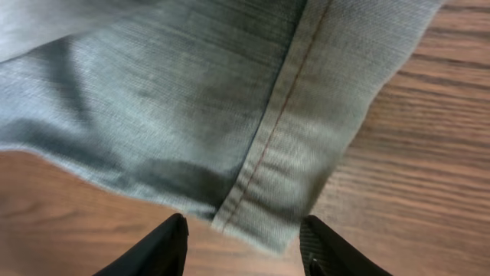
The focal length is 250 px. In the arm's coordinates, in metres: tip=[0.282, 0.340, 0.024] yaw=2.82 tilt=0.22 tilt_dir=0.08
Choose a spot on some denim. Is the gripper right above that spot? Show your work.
Denim: pixel (191, 100)
Where the gripper would land: (254, 183)
Gap right in the picture ≈ -0.029 m
Gap up in the picture ≈ 0.038 m
Picture right, in the arm's axes = (cos(yaw), sin(yaw)) = (cos(2.82), sin(2.82)) = (-0.949, 0.316)
Picture up, in the arm's axes = (-sin(yaw), cos(yaw)) = (-0.316, -0.949)
Move = gap right * picture right + gap up * picture up = -0.029 * (-0.949, 0.316) + 0.038 * (-0.316, -0.949) = (0.016, -0.045) m
New position = tip + move = (0.282, 0.340) + (0.016, -0.045) = (0.298, 0.295) m
Distance to move = sqrt(0.016^2 + (-0.045)^2) = 0.048 m
Lined up (within 0.02 m)? 0.048 >= 0.02, so no
